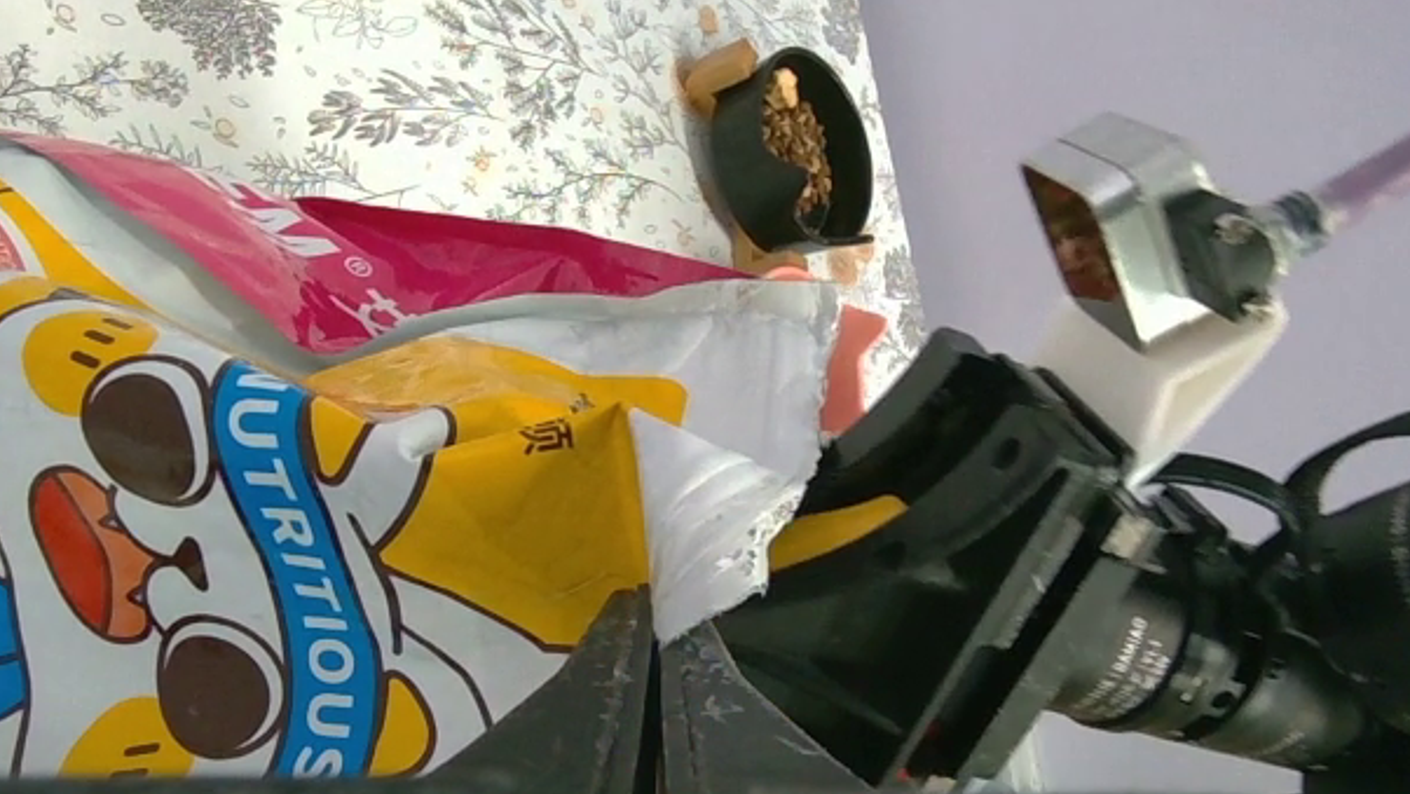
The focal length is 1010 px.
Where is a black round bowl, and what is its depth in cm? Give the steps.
Location: (755, 179)
Edges: (784, 50), (798, 248)
Span in pixels = √((798 - 784)² + (248 - 50)²) = 198 px
True span ≈ 12.6 cm
Depth = focal length · true span / span in pixels = 1010 · 12.6 / 198 = 64.3 cm
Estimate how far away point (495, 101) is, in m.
0.514
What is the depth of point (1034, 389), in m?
0.229
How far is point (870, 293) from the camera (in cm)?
78.1
